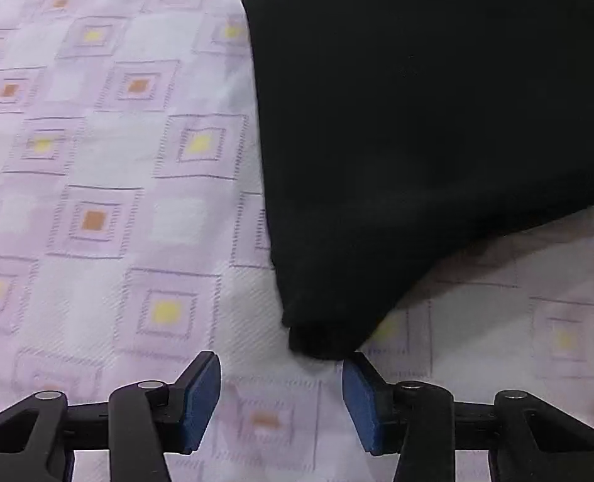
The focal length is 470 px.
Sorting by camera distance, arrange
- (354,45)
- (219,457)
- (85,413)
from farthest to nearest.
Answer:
(354,45) > (219,457) > (85,413)

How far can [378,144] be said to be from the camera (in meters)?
0.174

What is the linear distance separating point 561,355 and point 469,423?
3.90 inches

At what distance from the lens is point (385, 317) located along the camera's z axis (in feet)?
0.506

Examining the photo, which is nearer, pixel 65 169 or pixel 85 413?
pixel 85 413

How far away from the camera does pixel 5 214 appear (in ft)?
0.568

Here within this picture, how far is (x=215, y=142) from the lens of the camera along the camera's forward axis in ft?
0.622

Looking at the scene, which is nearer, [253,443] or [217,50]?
[253,443]

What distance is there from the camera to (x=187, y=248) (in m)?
0.170

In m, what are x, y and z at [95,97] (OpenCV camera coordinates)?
(-0.095, -0.069, 0.199)

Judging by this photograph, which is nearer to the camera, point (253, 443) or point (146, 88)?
point (253, 443)

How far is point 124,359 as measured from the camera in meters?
0.153

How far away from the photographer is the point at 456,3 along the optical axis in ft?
0.696

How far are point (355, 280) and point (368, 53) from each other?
109 millimetres

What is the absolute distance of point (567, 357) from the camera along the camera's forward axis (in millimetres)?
159

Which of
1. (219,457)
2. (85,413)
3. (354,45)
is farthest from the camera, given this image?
(354,45)

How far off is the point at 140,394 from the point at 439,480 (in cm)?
6.4

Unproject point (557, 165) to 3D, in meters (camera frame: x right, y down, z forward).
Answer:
(0.111, -0.033, 0.174)

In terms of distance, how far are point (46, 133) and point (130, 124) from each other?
0.141 feet

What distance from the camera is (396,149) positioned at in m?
0.174

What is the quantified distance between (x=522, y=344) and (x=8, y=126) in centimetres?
25.0

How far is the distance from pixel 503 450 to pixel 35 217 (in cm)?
18.5

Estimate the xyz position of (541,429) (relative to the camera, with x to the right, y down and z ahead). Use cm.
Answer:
(5.1, 3.8, 8.1)
